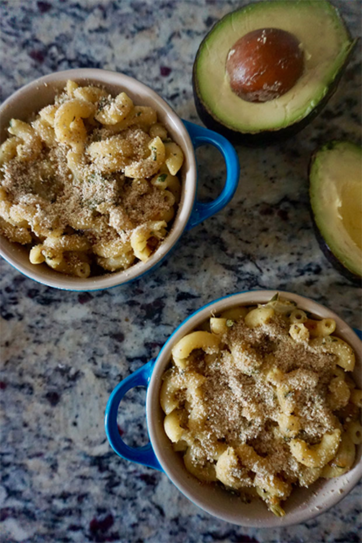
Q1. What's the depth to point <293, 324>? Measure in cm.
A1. 31.1 cm

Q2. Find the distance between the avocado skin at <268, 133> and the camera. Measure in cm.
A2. 31.5 cm

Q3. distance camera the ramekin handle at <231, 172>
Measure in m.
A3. 0.318 m

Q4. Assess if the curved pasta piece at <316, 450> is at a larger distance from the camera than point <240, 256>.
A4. no

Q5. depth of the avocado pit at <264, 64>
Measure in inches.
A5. 12.1 in

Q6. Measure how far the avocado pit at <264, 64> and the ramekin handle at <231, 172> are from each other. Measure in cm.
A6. 5.2 cm

